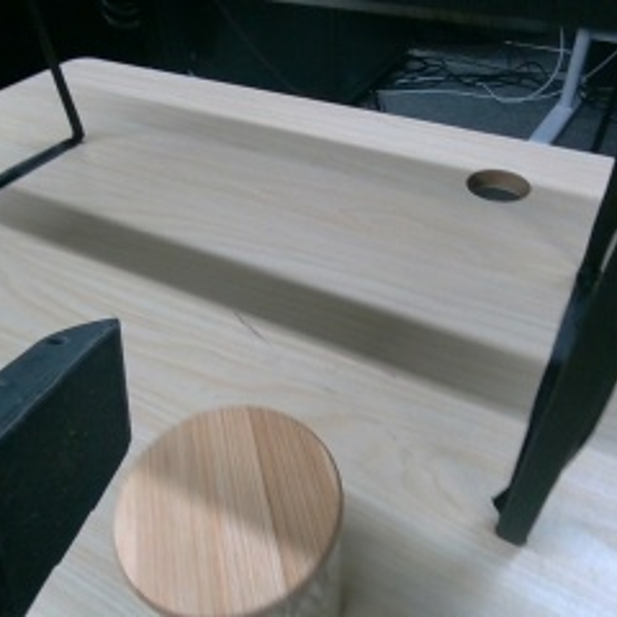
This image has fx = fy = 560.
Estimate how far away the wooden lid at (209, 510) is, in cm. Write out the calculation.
Real size ≈ 6.5 cm
Edges: (116, 510), (340, 510)
Apparent size = 340 − 116 = 224 px
Distance from the camera = focal length × real size ÷ apparent size = 560 × 6.5 ÷ 224 = 16.2 cm
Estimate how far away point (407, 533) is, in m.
0.241
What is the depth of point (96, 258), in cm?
39.0
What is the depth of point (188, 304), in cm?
35.2
